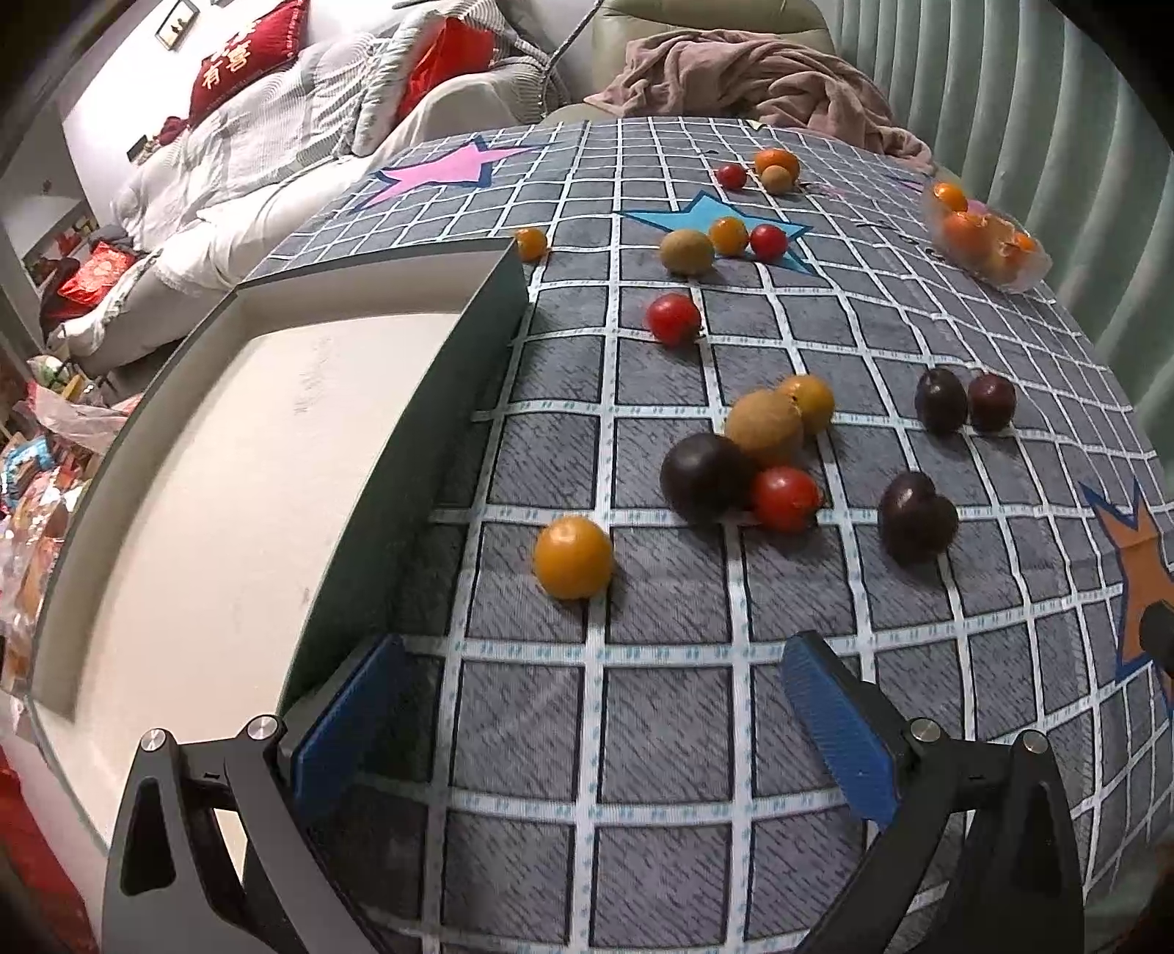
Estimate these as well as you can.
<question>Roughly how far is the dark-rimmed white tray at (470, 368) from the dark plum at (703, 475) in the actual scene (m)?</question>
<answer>approximately 0.090m</answer>
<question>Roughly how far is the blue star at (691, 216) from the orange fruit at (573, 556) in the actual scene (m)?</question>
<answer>approximately 0.249m</answer>
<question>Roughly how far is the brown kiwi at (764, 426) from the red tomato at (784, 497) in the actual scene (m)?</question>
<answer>approximately 0.023m</answer>
